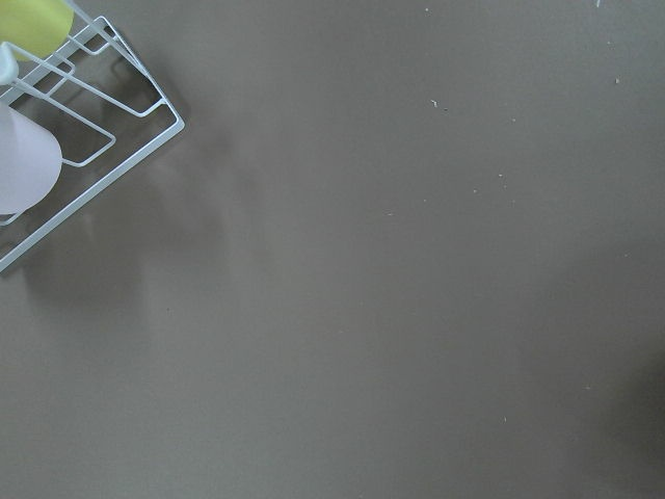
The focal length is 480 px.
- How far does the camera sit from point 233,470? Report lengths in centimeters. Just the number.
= 41.2
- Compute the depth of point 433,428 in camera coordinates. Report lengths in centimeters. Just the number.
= 39.9
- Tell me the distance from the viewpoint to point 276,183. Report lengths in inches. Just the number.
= 16.8
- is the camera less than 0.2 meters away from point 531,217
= no
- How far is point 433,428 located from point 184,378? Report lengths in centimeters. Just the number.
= 21.7
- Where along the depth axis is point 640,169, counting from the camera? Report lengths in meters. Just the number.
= 0.400
